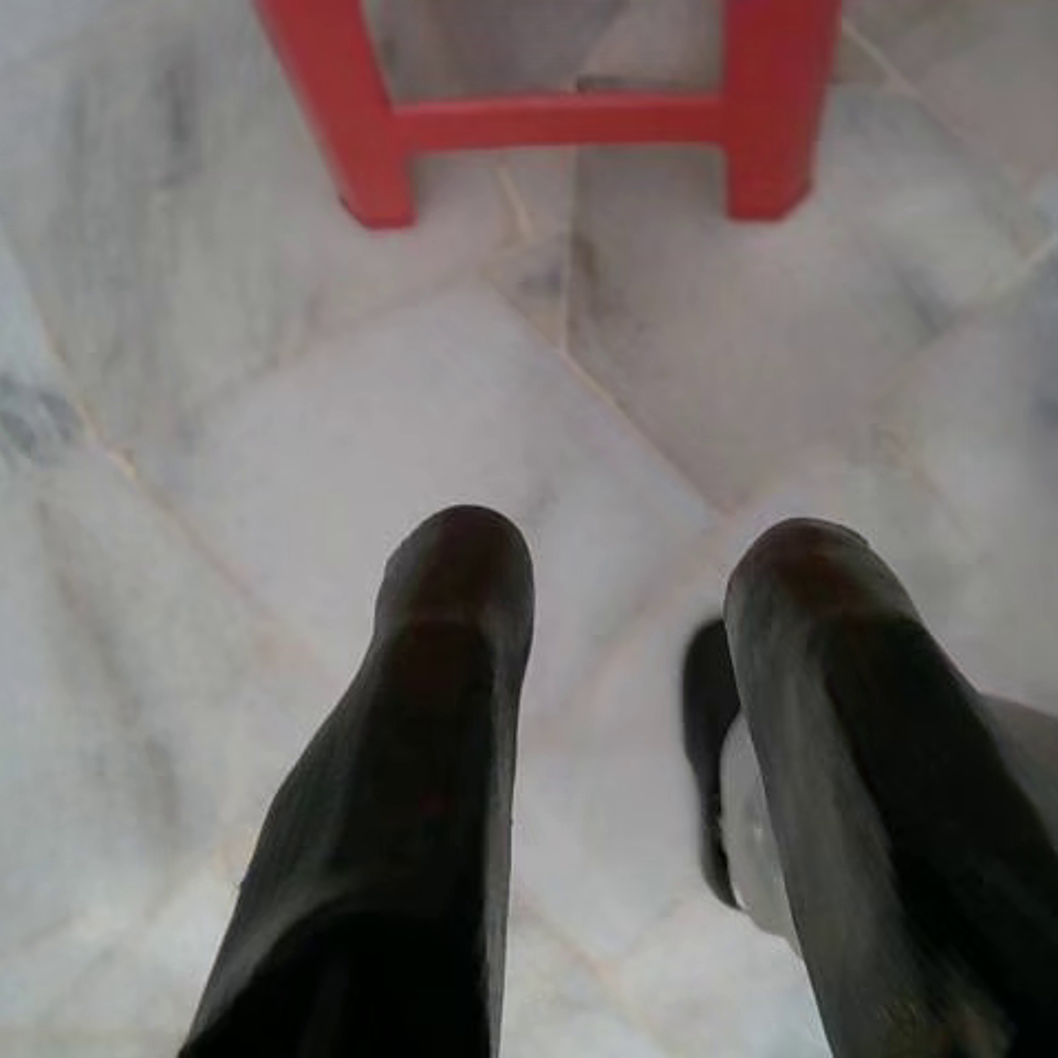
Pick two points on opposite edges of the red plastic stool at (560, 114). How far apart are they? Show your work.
Physical span: about 30.4 cm
Edges: (307, 114), (818, 114)
Span in pixels = 818 - 307 = 511 px
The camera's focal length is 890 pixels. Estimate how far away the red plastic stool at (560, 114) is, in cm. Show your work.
Depth = focal length * physical span / span in pixels = 890 * 30.4 / 511 = 52.9 cm
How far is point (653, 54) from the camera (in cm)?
64.8
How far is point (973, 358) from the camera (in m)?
0.625
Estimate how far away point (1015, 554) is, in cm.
61.6
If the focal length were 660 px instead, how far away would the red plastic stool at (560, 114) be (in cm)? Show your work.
Depth = focal length * physical span / span in pixels = 660 * 30.4 / 511 = 39.3 cm
